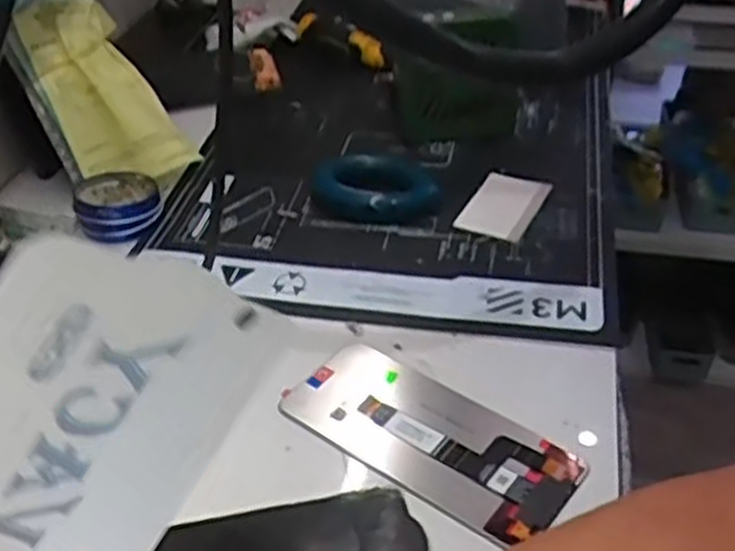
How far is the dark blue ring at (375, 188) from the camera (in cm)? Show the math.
Edge pixels: (311, 188), (440, 188)
True span ~ 9.5 cm
Apparent span = 440 - 311 = 129 px
Focal length ~ 840 px
Depth = focal length * true span / apparent span = 840 * 9.5 / 129 = 61.9 cm
